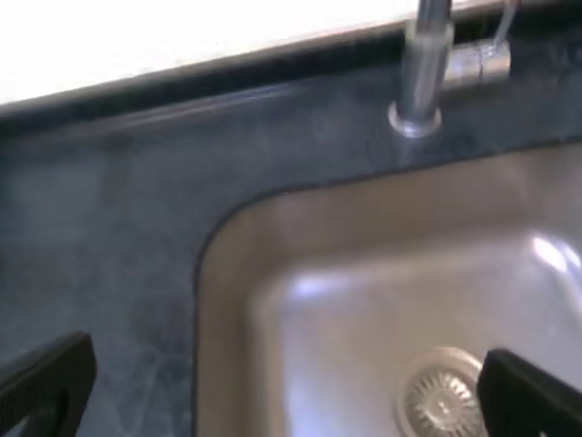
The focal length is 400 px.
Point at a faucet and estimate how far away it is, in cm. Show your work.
Location: (440, 68)
Endpoints: (403, 61), (508, 74)
Span in pixels = sqrt((508 - 403)**2 + (74 - 61)**2) = 106 px
Physical span ~ 8.2 cm
Depth = focal length * physical span / span in pixels = 400 * 8.2 / 106 = 30.9 cm
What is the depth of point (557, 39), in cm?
35.1
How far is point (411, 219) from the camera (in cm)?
35.8
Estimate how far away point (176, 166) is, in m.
0.347
